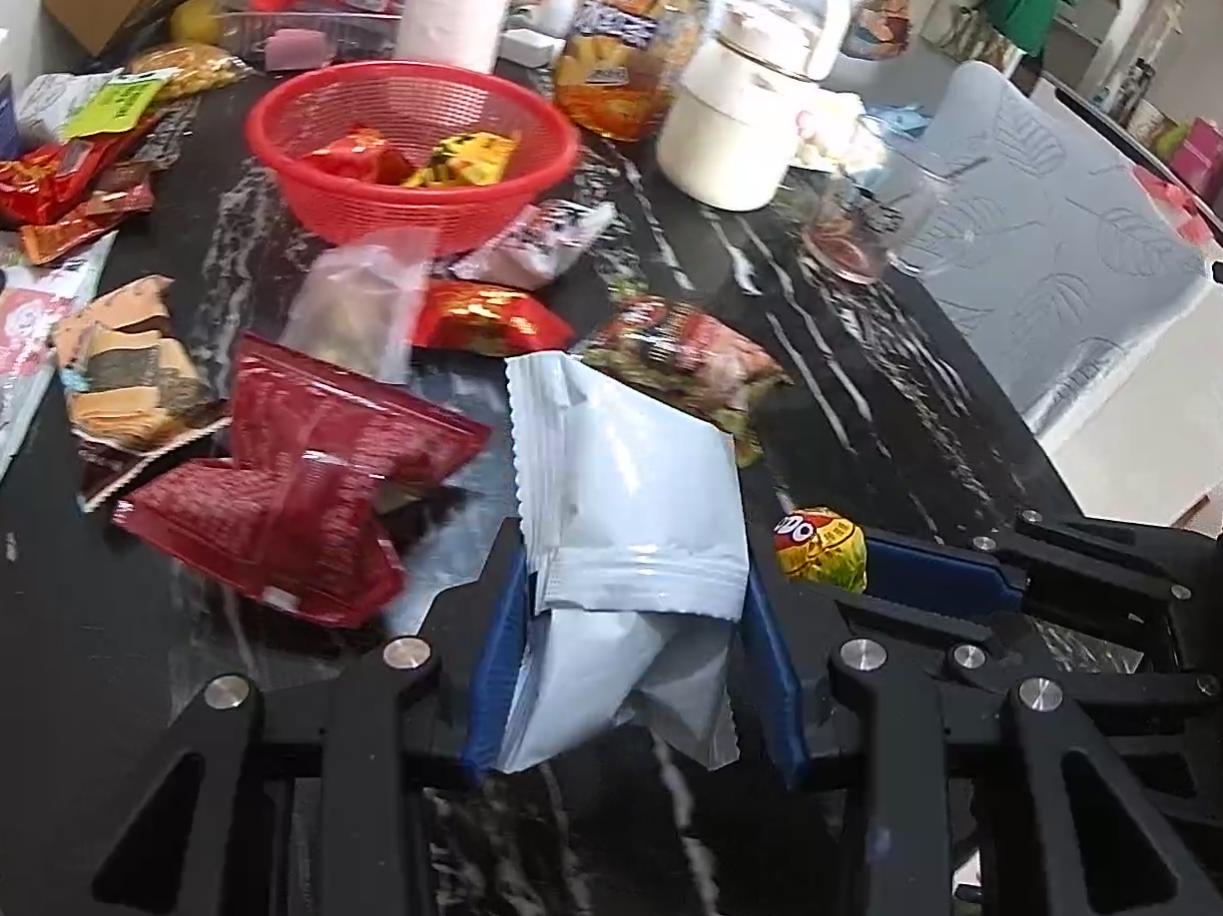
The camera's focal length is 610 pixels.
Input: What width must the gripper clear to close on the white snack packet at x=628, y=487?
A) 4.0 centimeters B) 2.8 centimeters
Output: A
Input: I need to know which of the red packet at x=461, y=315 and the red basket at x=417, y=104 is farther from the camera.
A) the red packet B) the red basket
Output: B
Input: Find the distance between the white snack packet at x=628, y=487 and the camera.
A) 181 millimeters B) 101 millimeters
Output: B
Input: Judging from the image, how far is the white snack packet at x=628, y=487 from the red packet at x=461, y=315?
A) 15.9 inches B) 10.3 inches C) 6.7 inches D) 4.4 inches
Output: C
